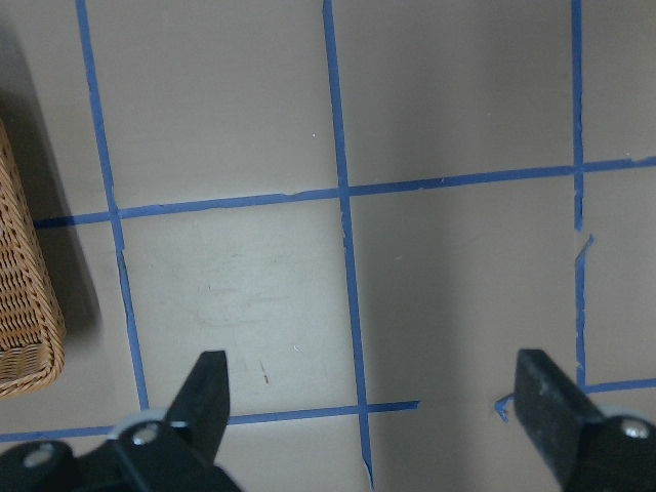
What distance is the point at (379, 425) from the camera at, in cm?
52.8 centimeters.
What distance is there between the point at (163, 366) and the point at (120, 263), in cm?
12.0 centimeters.
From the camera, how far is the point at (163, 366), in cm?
51.9 centimeters.
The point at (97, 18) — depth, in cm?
46.3 centimeters.
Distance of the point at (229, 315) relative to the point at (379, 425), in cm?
20.5 centimeters.
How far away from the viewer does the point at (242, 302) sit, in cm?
50.7 centimeters.
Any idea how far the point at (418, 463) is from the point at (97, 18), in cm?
57.0 centimeters.
